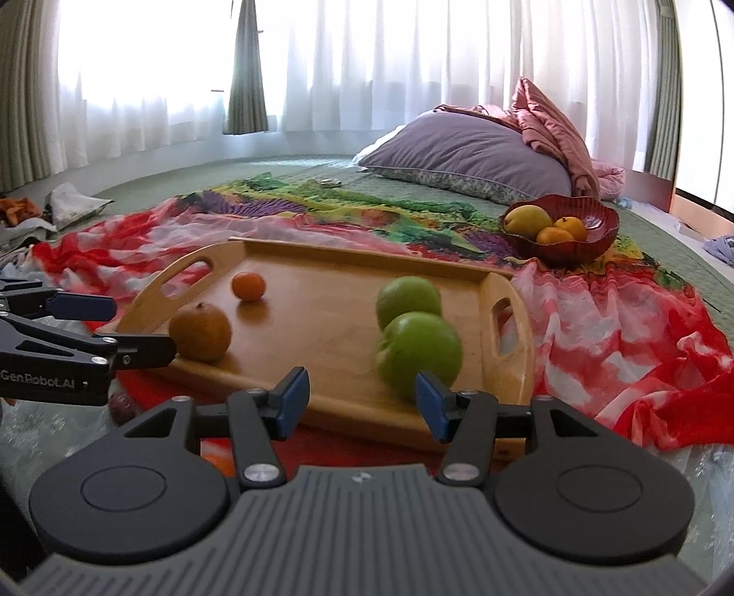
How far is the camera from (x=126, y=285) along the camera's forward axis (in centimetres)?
35.0

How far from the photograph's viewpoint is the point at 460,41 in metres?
1.260

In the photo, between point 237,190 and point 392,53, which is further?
point 392,53

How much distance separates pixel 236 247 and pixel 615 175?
1405mm

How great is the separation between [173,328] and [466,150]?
2.992 feet

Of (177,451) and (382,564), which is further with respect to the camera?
(177,451)

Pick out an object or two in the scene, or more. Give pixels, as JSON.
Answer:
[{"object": "red bowl", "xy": [596, 234]}]

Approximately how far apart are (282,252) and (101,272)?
10.57 inches

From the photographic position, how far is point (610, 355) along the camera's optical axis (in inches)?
10.18

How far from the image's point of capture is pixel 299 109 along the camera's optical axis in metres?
1.669

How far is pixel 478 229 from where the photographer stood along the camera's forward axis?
53.7 centimetres

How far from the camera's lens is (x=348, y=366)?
262 mm

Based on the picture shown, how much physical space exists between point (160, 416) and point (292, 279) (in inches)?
12.56

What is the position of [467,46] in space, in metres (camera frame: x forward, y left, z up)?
(1.265, -0.500, 1.171)

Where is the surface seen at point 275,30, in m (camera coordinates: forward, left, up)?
(1.433, 0.479, 1.444)

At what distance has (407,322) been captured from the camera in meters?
0.219

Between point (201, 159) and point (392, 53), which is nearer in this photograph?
point (392, 53)

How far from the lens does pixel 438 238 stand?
53.2cm
